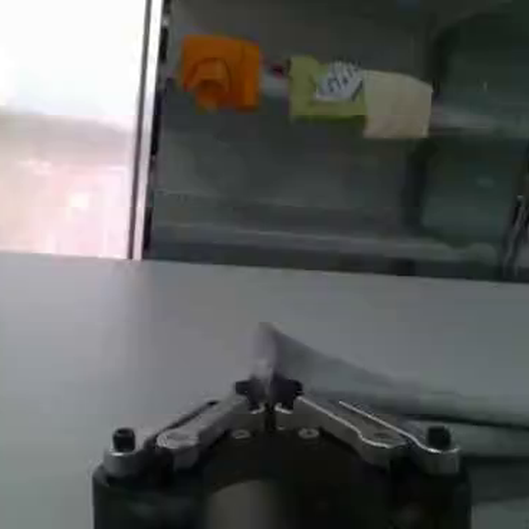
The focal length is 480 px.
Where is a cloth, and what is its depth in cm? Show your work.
Pixel: (222, 59)
Edge pixels: (180, 73), (259, 73)
Size in the image = 259 - 180 = 79 px
Physical size ~ 17.7 cm
Distance = focal length * physical size / size in the image = 480 * 17.7 / 79 = 107.5 cm
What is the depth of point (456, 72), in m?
1.47
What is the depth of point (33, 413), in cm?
27.0
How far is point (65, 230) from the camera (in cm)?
162.0
